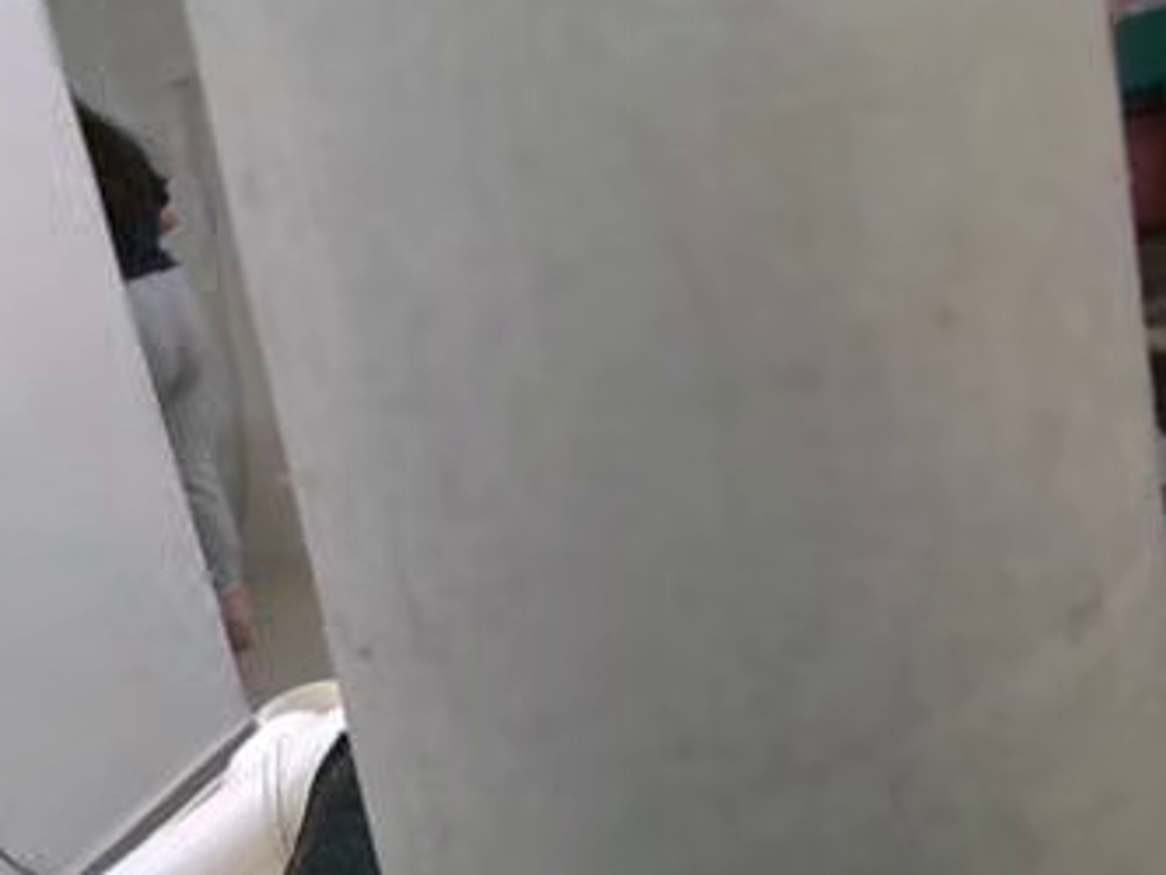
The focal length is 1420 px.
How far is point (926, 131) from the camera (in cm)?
5.6
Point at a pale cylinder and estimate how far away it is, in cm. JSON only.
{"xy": [737, 516], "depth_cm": 5.3}
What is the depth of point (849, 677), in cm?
5.3
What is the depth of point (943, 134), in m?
0.06
